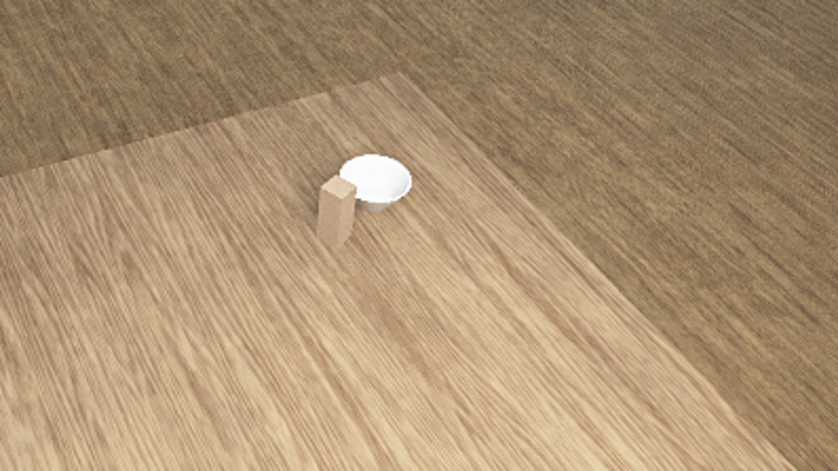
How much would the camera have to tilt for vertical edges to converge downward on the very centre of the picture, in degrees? 47
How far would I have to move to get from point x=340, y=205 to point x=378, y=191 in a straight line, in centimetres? 12.9
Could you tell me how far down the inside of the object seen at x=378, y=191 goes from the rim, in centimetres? 3.2
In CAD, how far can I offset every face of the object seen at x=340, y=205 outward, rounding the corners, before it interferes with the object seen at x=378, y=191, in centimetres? 2.4
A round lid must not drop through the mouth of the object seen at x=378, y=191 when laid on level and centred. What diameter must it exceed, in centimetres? 8.3
